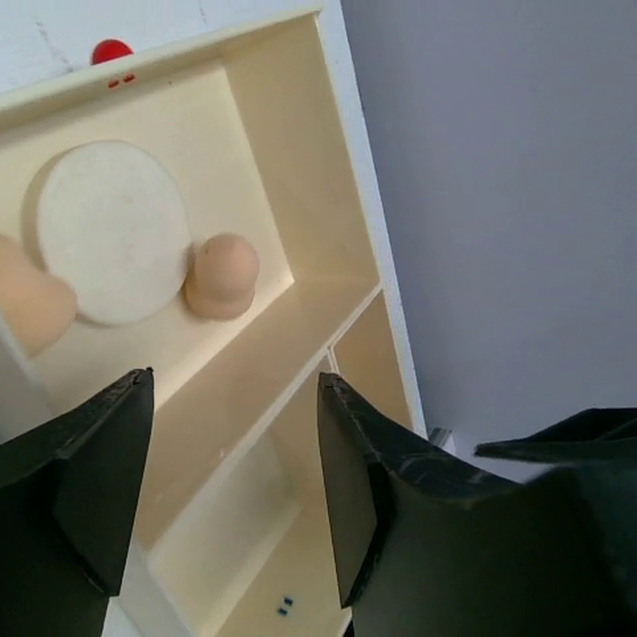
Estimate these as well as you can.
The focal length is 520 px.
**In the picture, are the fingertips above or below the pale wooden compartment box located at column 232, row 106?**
below

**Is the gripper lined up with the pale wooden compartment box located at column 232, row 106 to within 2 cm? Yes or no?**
no

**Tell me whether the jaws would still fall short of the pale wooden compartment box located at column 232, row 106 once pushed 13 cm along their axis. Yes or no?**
yes

